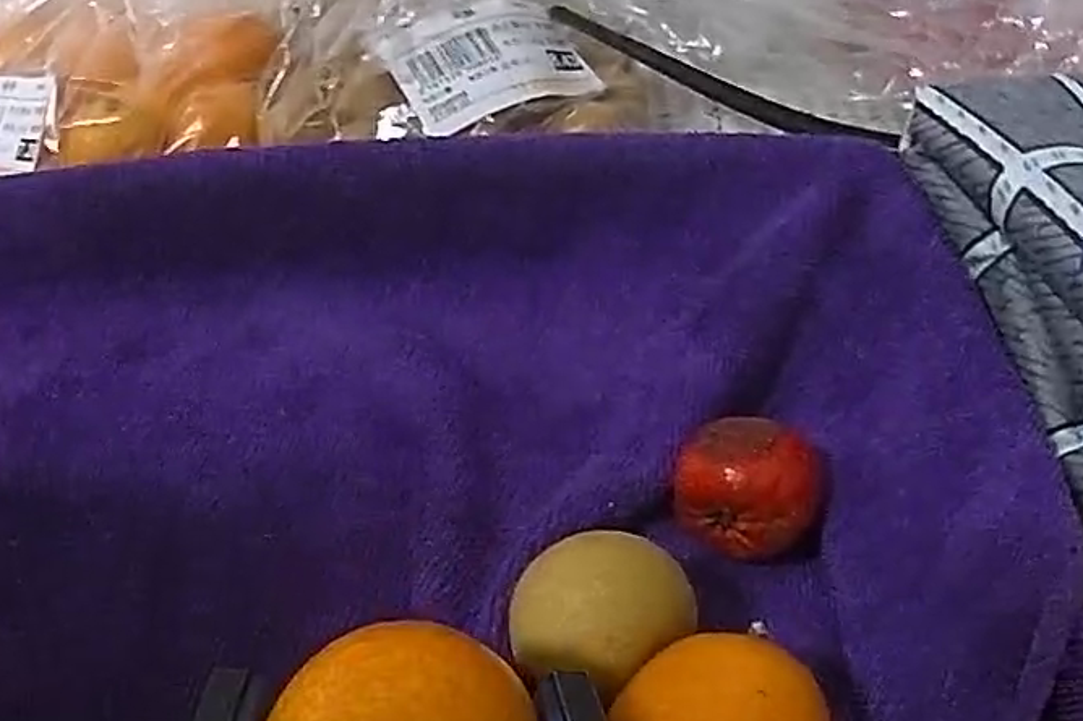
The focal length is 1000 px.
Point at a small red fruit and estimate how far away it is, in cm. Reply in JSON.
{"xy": [746, 486], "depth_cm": 15.2}
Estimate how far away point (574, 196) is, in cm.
20.9
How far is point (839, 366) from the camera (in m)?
0.17
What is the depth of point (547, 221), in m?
0.21
